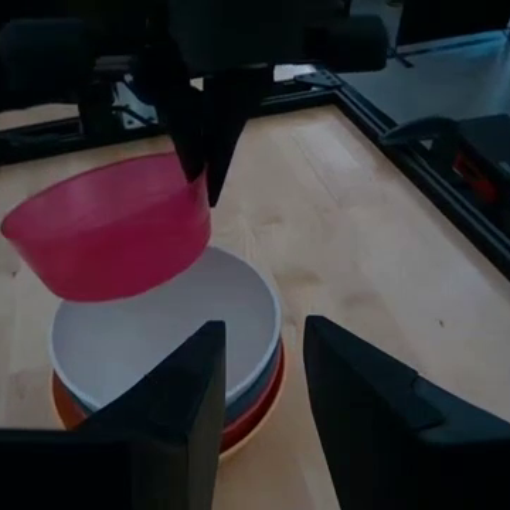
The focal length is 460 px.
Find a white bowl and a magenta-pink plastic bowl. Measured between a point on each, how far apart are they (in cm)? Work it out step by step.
White bowl: at (115, 337), depth ≈ 33.4 cm
Magenta-pink plastic bowl: at (108, 233), depth ≈ 21.9 cm
Difference in the image plane ≈ 7.3 cm
Depth difference = 33.4 − 21.9 = 11.5 cm
Total distance = √(difference in the image plane² + depth difference²) = √(7.3² + 11.5²) = 13.6 cm
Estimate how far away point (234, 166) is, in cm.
62.4
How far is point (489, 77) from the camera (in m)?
2.88
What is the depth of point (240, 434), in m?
0.28
